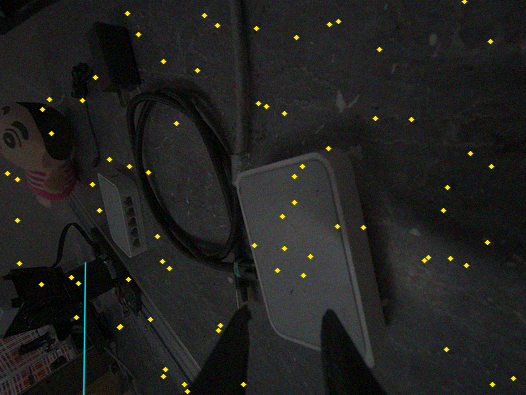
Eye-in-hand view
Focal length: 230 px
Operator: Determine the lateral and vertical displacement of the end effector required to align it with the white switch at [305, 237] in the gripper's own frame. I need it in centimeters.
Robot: Right: 1.1 cm and up: 0.9 cm.
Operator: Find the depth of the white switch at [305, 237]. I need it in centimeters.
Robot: Approx. 12.4 cm.
